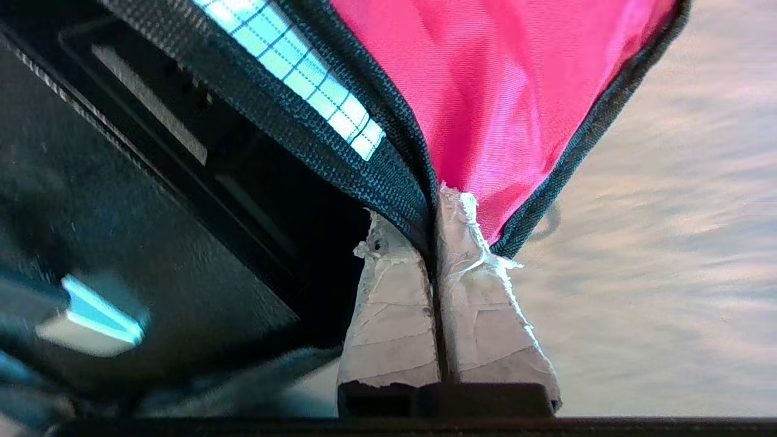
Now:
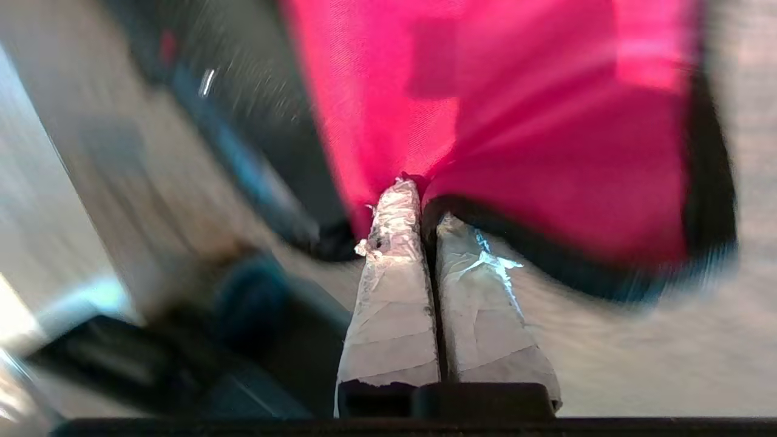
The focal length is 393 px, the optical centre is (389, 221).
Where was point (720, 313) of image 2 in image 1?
[689, 356]
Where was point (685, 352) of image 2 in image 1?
[654, 390]
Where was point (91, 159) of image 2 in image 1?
out of view
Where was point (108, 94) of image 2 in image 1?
out of view
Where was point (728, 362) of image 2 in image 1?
[694, 392]
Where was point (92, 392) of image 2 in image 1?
out of view
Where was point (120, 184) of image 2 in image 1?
out of view
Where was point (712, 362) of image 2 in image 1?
[678, 395]
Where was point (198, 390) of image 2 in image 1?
out of view
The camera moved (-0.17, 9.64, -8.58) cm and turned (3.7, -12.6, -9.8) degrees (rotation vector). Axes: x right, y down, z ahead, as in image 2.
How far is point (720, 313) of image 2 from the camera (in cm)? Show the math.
In image 1: (689, 356)
Lens distortion: small
Corrected for the turn = (689, 356) rotated by (-3.7, 12.6, 9.8) degrees = (830, 492)
Parallax in y = 492 - 313 = 179 px
Pixels from centre = 492 - 221 = 271 px
Depth = (focal length * move down - pixels from centre * move ahead) / parallax = (393 * 9.64 - 271 * (-8.58)) / 179 = (3788.52 - (-2325.18)) / 179 = 6113.7 / 179 = 34.2 cm
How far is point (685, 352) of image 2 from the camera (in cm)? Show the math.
In image 1: (654, 390)
Lens distortion: small
Corrected for the turn = (654, 390) rotated by (-3.7, 12.6, 9.8) degrees = (772, 521)
Parallax in y = 521 - 352 = 169 px
Pixels from centre = 521 - 221 = 300 px
Depth = (focal length * move down - pixels from centre * move ahead) / parallax = (393 * 9.64 - 300 * (-8.58)) / 169 = (3788.52 - (-2574)) / 169 = 6362.52 / 169 = 37.6 cm
